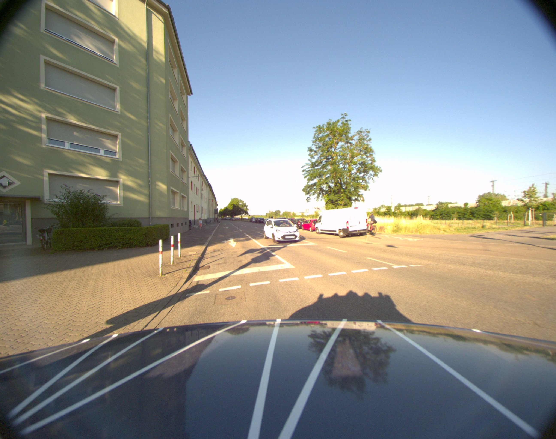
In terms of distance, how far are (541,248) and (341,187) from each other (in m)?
19.3

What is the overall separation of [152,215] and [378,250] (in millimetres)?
14720

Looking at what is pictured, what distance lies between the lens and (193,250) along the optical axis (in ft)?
34.6

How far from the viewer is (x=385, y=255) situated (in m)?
8.56

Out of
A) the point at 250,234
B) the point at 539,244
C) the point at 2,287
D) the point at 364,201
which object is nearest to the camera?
the point at 2,287

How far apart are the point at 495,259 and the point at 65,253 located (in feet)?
58.9

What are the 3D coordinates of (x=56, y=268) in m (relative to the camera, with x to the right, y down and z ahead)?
(-7.57, 1.60, 6.65)

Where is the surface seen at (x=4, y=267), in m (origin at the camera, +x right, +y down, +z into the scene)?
(-9.38, 1.55, 6.67)

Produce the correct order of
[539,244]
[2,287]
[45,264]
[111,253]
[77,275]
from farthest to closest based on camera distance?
[539,244] > [111,253] > [45,264] > [77,275] > [2,287]

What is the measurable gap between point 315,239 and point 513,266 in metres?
10.1

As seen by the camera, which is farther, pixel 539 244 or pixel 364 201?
pixel 364 201

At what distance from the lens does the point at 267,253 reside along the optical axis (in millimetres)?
9135

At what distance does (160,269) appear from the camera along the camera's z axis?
658 cm

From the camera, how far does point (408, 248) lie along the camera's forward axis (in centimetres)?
1114

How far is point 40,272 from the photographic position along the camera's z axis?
608 cm

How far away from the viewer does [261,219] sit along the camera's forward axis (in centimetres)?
5417

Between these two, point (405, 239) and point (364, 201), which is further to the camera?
point (364, 201)

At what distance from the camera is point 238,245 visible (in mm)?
12106

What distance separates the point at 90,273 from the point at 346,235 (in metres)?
15.6

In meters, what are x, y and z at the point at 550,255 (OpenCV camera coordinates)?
(11.54, 1.43, 8.29)

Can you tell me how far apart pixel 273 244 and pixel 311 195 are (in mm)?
20702

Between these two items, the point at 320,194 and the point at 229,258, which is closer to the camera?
the point at 229,258

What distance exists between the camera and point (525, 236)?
1437 centimetres
